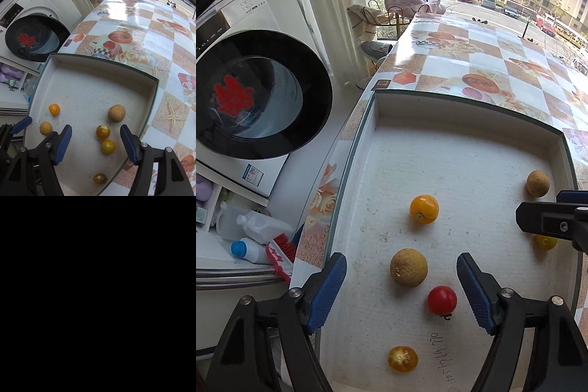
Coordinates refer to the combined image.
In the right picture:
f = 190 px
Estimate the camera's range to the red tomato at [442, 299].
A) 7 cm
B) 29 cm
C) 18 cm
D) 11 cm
D) 11 cm

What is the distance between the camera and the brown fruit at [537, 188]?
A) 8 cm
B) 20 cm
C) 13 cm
C) 13 cm

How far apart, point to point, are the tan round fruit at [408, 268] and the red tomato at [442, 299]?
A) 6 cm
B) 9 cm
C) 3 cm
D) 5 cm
C) 3 cm

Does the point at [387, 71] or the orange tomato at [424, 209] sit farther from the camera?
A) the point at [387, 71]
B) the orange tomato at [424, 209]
A) the point at [387, 71]

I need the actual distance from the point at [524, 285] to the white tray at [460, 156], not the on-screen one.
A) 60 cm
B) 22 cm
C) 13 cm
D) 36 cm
C) 13 cm

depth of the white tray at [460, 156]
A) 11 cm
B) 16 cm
B) 16 cm

